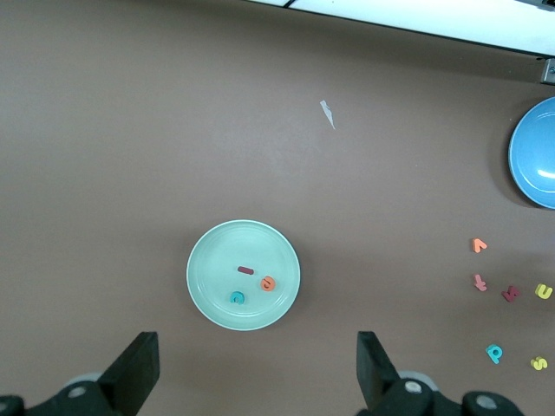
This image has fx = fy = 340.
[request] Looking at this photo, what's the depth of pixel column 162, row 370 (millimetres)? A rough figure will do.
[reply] The depth is 619mm.
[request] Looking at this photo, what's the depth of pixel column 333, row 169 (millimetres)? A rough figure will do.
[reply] The depth is 596mm.
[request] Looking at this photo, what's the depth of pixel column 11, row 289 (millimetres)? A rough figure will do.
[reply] The depth is 605mm.
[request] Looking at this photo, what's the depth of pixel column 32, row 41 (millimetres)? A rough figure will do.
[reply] The depth is 572mm.
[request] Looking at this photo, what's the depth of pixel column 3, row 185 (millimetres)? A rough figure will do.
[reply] The depth is 591mm.
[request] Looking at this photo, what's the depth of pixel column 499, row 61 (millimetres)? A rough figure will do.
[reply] The depth is 584mm.
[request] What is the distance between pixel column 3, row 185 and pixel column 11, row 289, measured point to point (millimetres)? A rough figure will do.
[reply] Around 187mm.
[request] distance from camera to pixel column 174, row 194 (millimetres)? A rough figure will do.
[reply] 596mm.
